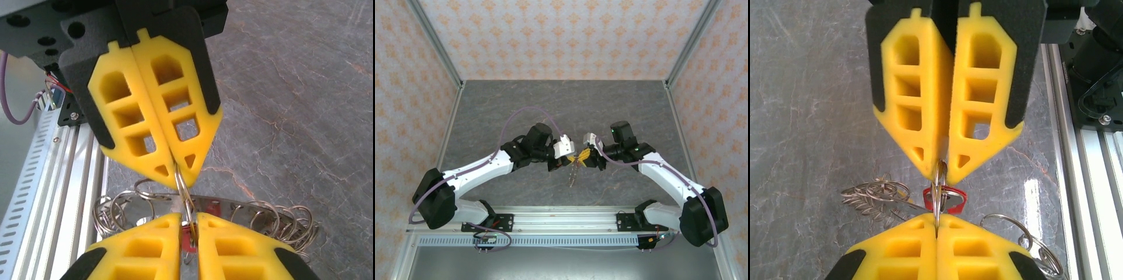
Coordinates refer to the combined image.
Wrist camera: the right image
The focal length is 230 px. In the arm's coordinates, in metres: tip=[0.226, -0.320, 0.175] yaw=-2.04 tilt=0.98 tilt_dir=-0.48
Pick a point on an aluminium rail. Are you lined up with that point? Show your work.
Aluminium rail: pixel (1082, 175)
Where the gripper would land, going straight down: (936, 225)
Error right in the image ≈ 0.177 m
Error up in the image ≈ 0.085 m
Image right, in the arm's axes = (cos(yaw), sin(yaw)) = (cos(-2.04), sin(-2.04)) = (-0.452, -0.892)
Image up, in the arm's axes = (-sin(yaw), cos(yaw)) = (0.892, -0.452)
Move = error right · image right + error up · image up = 0.177 · (-0.452, -0.892) + 0.085 · (0.892, -0.452) = (-0.004, -0.196) m
New position = tip + move = (0.226, -0.320) + (-0.004, -0.196) = (0.222, -0.516) m
Length of the move = √((-0.004)² + (-0.196)²) = 0.196 m
Lined up (within 0.02 m)? 0.196 ≥ 0.02, so no
